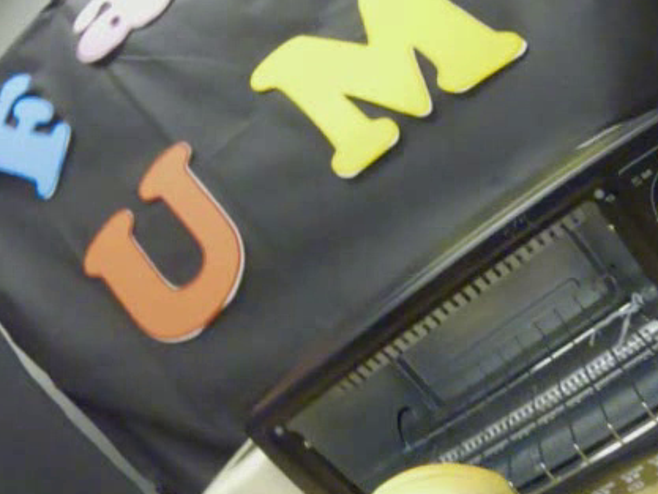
the oven seen at (548,319) range from camera (centimeters): 44.2
depth difference (the point at (351,213) farther than the point at (578,292)) (centimeters): 32.3
closer to camera (the point at (452,300) vs the point at (71,344)): point at (452,300)
estimated depth of the point at (243,183) (centimeters): 83.5
Euclidean the oven seen at (548,319)–the point at (578,292) (centimeters): 4.1
depth to the point at (303,374) (centimeters): 29.3
measured depth of the point at (384,163) (centimeters): 74.3
straight-line distance the point at (351,213) to the point at (243,183) (centimeters): 19.8
